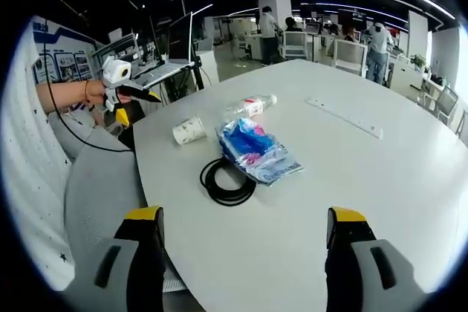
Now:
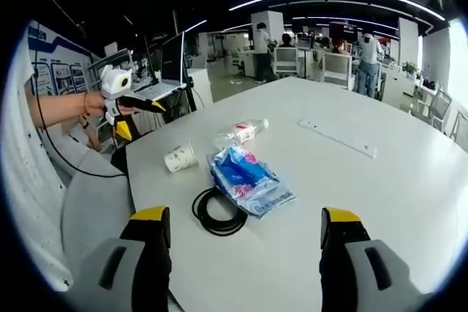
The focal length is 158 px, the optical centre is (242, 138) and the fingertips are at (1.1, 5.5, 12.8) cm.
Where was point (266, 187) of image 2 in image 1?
[275, 156]
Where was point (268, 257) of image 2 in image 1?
[276, 227]
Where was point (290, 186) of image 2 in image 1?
[297, 158]
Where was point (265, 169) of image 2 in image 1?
[273, 141]
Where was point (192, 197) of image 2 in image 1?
[200, 167]
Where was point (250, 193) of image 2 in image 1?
[259, 161]
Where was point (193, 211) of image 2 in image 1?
[201, 180]
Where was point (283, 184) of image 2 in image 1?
[291, 156]
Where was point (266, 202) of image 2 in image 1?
[275, 171]
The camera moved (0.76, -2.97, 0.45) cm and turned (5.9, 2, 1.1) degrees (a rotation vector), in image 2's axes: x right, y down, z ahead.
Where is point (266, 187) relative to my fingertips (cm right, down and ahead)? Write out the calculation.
Same point in image 1: (275, 156)
Lens distortion: too large to triangulate
Depth ≈ 28.1 cm
Right of the camera ≈ 4.6 cm
Down from the camera ≈ 9.1 cm
From the fingertips = (right, down, depth) − fingertips = (4.6, 9.1, 28.1) − (1.1, 5.5, 12.8) = (3.5, 3.6, 15.3) cm
Between the fingers? no
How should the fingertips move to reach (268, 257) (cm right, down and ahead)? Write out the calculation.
Same point in image 1: (276, 227)
Lens distortion: too large to triangulate
Depth ≈ 20.4 cm
Right of the camera ≈ 4.4 cm
Down from the camera ≈ 19.8 cm
From the fingertips = (right, down, depth) − fingertips = (4.4, 19.8, 20.4) − (1.1, 5.5, 12.8) = (3.3, 14.3, 7.6) cm
Between the fingers? no
